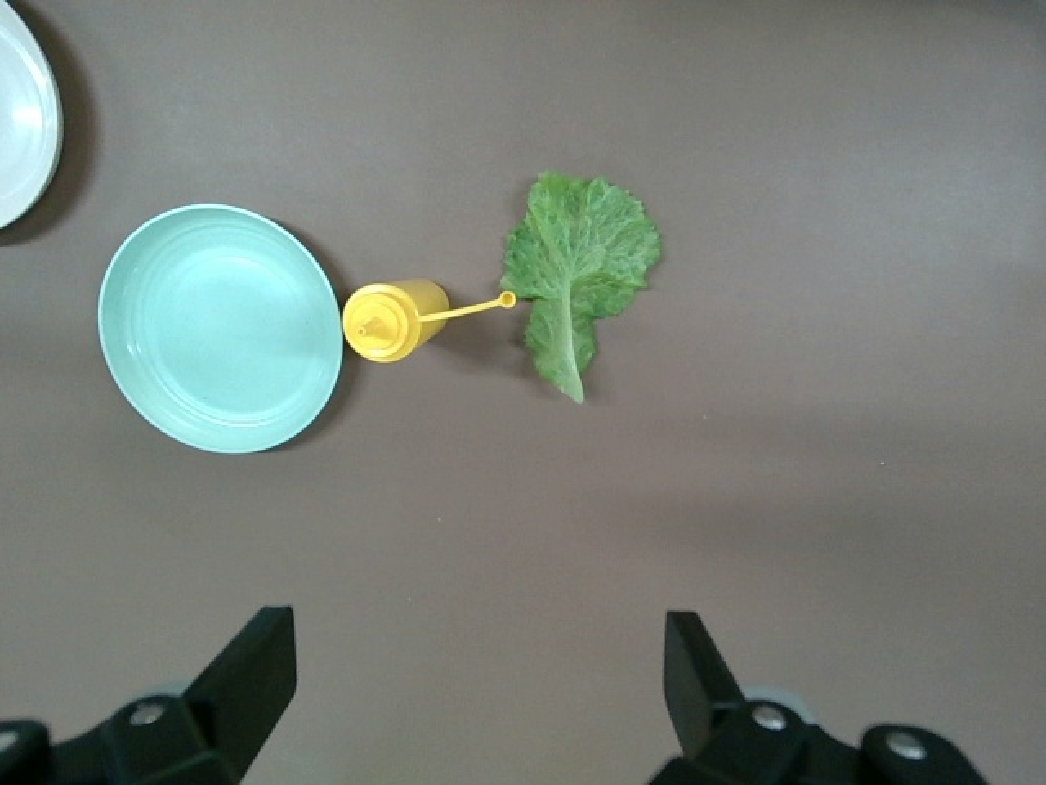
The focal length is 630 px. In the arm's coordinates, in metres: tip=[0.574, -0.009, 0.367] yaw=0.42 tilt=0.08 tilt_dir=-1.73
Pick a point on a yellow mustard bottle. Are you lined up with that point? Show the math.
Yellow mustard bottle: pixel (393, 319)
Going straight down, the gripper lands at: (528, 387)
Error right in the image ≈ -0.073 m
Error up in the image ≈ 0.067 m
Image right, in the arm's axes = (cos(yaw), sin(yaw)) = (cos(0.42), sin(0.42)) = (0.913, 0.408)
Image up, in the arm's axes = (-sin(yaw), cos(yaw)) = (-0.408, 0.913)
Move = error right · image right + error up · image up = -0.073 · (0.913, 0.408) + 0.067 · (-0.408, 0.913) = (-0.094, 0.031) m
Goal = tip + move = (0.574, -0.009) + (-0.094, 0.031) = (0.480, 0.022) m
Distance to move = √((-0.094)² + 0.031²) = 0.099 m
Lined up (within 0.02 m)? 0.099 ≥ 0.02, so no
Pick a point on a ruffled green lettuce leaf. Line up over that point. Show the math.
Ruffled green lettuce leaf: pixel (581, 278)
Going straight down, the gripper lands at: (528, 387)
Error right in the image ≈ 0.043 m
Error up in the image ≈ 0.088 m
Image right, in the arm's axes = (cos(yaw), sin(yaw)) = (cos(0.42), sin(0.42)) = (0.913, 0.408)
Image up, in the arm's axes = (-sin(yaw), cos(yaw)) = (-0.408, 0.913)
Move = error right · image right + error up · image up = 0.043 · (0.913, 0.408) + 0.088 · (-0.408, 0.913) = (0.003, 0.098) m
Goal = tip + move = (0.574, -0.009) + (0.003, 0.098) = (0.577, 0.089) m
Distance to move = √(0.003² + 0.098²) = 0.098 m
Lined up to begin with (within 0.02 m)? 0.098 ≥ 0.02, so no
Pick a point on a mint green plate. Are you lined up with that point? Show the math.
Mint green plate: pixel (221, 327)
Going straight down, the gripper lands at: (528, 387)
Error right in the image ≈ -0.253 m
Error up in the image ≈ 0.053 m
Image right, in the arm's axes = (cos(yaw), sin(yaw)) = (cos(0.42), sin(0.42)) = (0.913, 0.408)
Image up, in the arm's axes = (-sin(yaw), cos(yaw)) = (-0.408, 0.913)
Move = error right · image right + error up · image up = -0.253 · (0.913, 0.408) + 0.053 · (-0.408, 0.913) = (-0.253, -0.055) m
Goal = tip + move = (0.574, -0.009) + (-0.253, -0.055) = (0.321, -0.064) m
Distance to move = √((-0.253)² + (-0.055)²) = 0.259 m
Lined up (within 0.02 m)? 0.259 ≥ 0.02, so no
